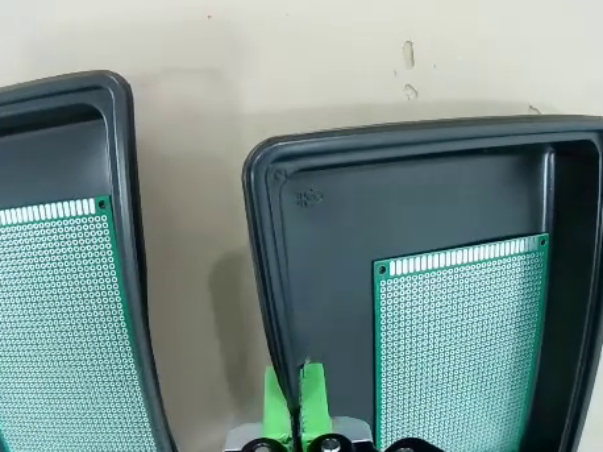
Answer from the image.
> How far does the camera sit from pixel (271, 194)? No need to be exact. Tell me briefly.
12cm, roughly.
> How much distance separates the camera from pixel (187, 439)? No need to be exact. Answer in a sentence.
Its depth is about 18cm.
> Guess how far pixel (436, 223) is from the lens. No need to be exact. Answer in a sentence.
That's 16cm.
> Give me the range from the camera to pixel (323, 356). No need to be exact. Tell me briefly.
16cm from the camera.
